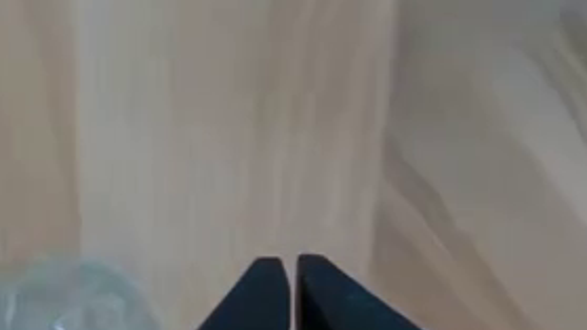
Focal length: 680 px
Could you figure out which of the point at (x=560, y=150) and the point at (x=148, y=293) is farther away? the point at (x=560, y=150)
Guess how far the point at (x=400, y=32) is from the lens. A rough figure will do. 9in
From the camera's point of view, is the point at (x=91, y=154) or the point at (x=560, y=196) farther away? the point at (x=560, y=196)
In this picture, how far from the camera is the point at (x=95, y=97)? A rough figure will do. 7in
